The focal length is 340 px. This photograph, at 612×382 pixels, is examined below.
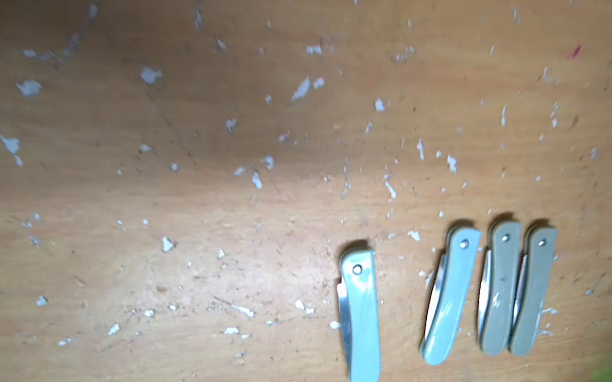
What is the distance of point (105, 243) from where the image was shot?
178 mm

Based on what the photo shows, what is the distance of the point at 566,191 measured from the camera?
240 millimetres

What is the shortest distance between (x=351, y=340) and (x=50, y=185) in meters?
0.184

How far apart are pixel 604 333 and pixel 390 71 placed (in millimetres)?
303

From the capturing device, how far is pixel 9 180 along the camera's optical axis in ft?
0.541

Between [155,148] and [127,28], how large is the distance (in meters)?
0.051

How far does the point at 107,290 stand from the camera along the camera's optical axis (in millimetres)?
182

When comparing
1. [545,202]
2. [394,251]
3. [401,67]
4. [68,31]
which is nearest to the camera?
[68,31]

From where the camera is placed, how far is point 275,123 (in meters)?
0.187

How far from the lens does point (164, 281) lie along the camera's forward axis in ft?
0.616

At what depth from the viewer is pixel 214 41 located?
0.174 metres

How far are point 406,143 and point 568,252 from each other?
17.1cm

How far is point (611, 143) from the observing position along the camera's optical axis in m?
0.242

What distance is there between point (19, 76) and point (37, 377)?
14.3 cm

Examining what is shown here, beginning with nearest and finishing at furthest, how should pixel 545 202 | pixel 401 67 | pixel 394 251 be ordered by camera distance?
1. pixel 401 67
2. pixel 394 251
3. pixel 545 202

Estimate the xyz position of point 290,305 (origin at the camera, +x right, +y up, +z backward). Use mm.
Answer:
(-9, -68, -207)

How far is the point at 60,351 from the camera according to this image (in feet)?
0.596

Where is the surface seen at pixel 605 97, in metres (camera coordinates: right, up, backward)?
(0.214, 0.062, -0.233)

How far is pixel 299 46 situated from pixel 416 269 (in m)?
0.150

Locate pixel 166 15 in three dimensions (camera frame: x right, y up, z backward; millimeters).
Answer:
(-64, 75, -168)

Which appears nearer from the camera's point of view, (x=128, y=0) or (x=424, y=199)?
(x=128, y=0)

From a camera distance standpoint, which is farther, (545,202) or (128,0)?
(545,202)

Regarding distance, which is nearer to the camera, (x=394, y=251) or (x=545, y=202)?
(x=394, y=251)
